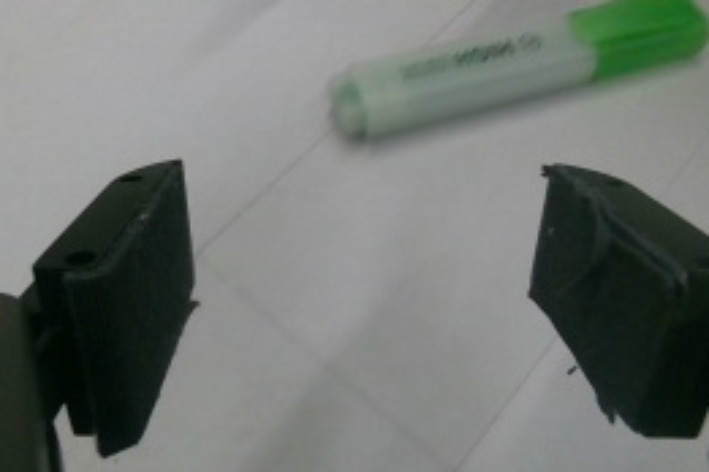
Tell me how wide the highlighter is. 20 mm
How far does the highlighter extend at its longest? 121 mm
Estimate the distance from the camera to the highlighter. 181 mm
